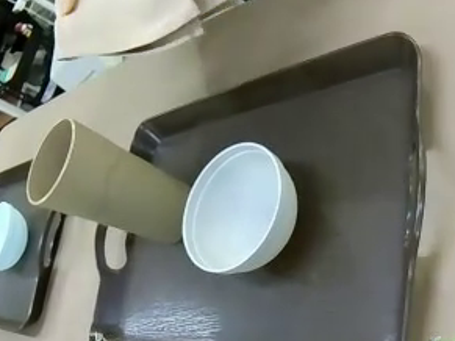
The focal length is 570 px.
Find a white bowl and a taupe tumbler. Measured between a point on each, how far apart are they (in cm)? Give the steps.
White bowl: pixel (241, 211), depth ≈ 51.7 cm
Taupe tumbler: pixel (82, 177), depth ≈ 48.2 cm
Difference in the image plane ≈ 14.3 cm
Depth difference = 51.7 - 48.2 = 3.5 cm
Total distance = sqrt(difference in the image plane^2 + depth difference^2) = sqrt(14.3^2 + 3.5^2) = 14.7 cm
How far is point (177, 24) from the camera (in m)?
0.49
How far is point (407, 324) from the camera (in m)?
0.37
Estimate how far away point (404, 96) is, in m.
0.46
